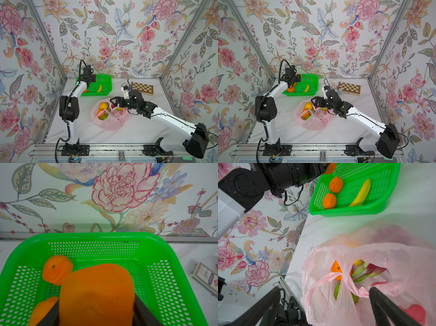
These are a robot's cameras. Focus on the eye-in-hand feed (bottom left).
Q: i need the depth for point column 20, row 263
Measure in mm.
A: 182 mm
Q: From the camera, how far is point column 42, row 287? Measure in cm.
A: 23.1 cm
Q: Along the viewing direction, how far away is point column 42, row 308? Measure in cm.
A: 17.2 cm
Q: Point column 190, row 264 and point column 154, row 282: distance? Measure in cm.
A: 17.7 cm
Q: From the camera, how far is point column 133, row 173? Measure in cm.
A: 20.5 cm
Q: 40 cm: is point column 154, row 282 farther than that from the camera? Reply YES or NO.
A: NO
